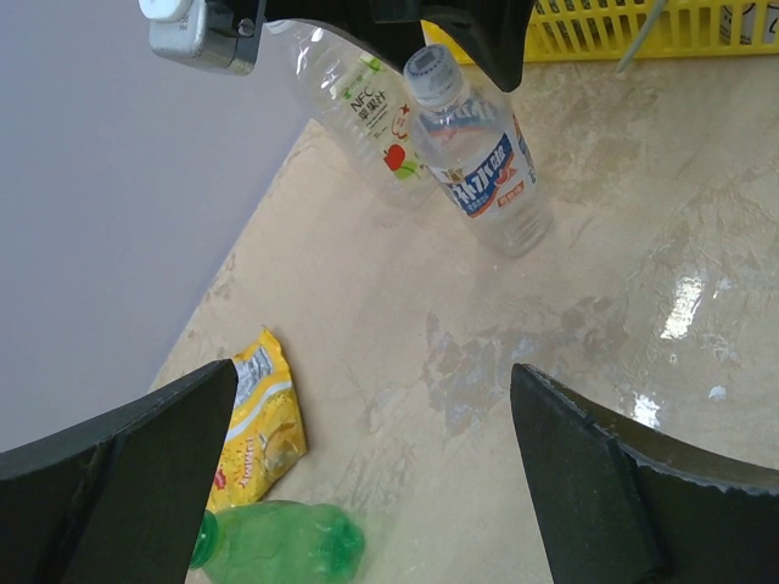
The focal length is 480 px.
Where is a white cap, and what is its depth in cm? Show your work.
Location: (433, 76)
Endpoints: (420, 49), (447, 102)
Span in pixels = sqrt((447 - 420)^2 + (102 - 49)^2) = 59 px
Actual span: about 3.4 cm
Distance from the camera = focal length * actual span / span in pixels = 480 * 3.4 / 59 = 27.7 cm
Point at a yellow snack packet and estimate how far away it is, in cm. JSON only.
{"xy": [265, 438], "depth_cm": 44.0}
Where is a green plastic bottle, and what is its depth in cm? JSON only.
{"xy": [274, 542], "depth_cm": 30.1}
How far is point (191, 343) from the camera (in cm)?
62.3
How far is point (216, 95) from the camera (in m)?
0.624
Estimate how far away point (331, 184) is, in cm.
61.7
